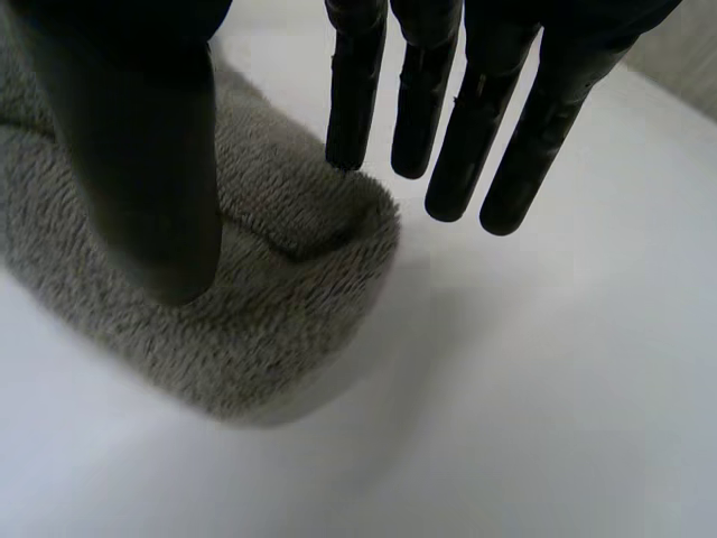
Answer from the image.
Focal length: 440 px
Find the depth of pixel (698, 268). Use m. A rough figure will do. 0.32
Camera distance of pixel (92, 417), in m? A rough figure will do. 0.16
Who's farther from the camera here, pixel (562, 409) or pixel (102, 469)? pixel (562, 409)
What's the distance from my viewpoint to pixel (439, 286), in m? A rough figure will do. 0.23
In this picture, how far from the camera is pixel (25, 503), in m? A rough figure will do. 0.15
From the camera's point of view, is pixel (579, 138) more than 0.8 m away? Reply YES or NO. NO
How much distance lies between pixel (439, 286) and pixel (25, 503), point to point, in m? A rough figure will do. 0.19
